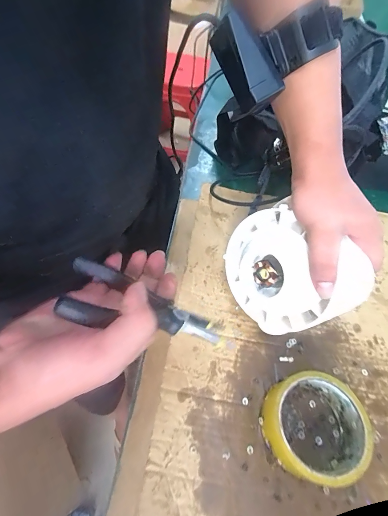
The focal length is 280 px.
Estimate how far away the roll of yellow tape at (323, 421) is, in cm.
27.6
